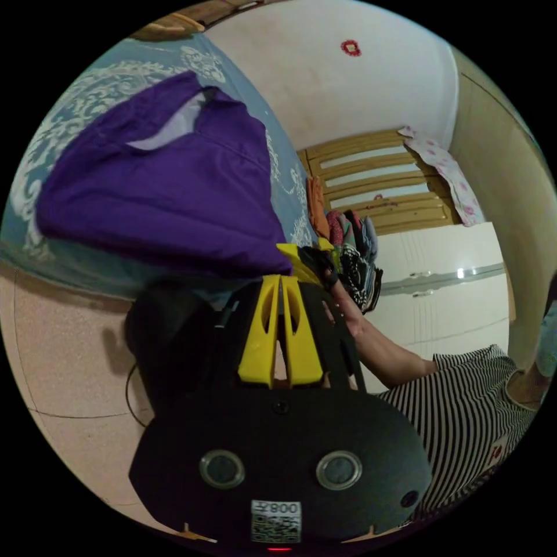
1. distance camera point (403, 195)
(in meters) Digits only.
1.9
2. Say which is more distant from the camera: point (339, 205) or point (290, 178).
point (339, 205)
3. Please tell me whether point (310, 207) or point (378, 263) is farther from the camera.
point (378, 263)
